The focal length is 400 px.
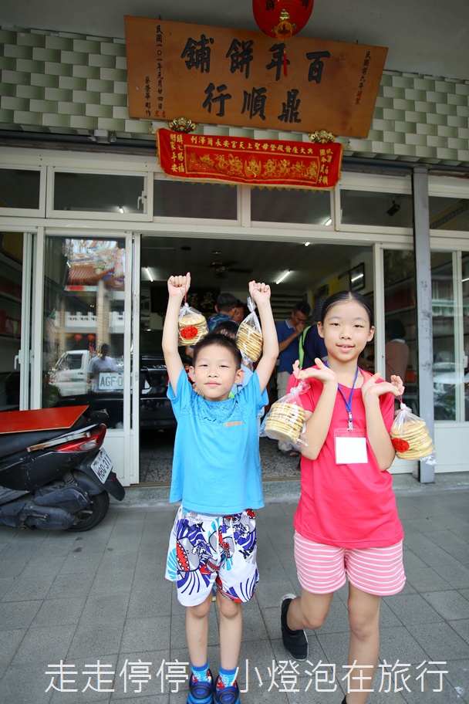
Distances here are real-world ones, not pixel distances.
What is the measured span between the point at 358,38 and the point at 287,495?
4.43 m

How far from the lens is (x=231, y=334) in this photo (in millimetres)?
2404

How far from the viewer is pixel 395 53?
3.97 meters

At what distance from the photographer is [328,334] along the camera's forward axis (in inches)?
59.7

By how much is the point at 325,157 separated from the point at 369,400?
3.30 meters

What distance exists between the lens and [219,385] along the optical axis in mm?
1556

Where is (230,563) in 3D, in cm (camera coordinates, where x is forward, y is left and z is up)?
(154, 2, -82)

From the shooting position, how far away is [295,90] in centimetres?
372

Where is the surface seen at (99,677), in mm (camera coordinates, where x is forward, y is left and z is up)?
(1743, 592, -1423)

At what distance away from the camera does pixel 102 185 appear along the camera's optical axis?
4.08m

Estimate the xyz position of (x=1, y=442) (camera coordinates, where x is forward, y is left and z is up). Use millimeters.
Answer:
(2879, 1686, -655)

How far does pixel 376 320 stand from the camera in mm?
4566

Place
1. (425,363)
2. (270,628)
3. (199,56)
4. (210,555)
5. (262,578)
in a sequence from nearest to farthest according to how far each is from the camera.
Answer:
(210,555), (270,628), (262,578), (199,56), (425,363)

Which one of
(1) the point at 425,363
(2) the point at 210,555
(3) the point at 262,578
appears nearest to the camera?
(2) the point at 210,555

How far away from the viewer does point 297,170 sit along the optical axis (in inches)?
154

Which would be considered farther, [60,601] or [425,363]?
[425,363]

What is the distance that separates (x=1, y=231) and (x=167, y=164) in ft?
5.85

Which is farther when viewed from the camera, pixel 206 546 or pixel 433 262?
pixel 433 262

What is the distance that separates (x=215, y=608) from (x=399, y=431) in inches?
63.1

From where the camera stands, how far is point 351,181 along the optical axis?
174 inches

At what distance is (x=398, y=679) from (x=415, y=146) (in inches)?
178

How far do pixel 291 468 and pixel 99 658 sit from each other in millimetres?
3253

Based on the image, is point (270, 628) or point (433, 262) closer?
point (270, 628)
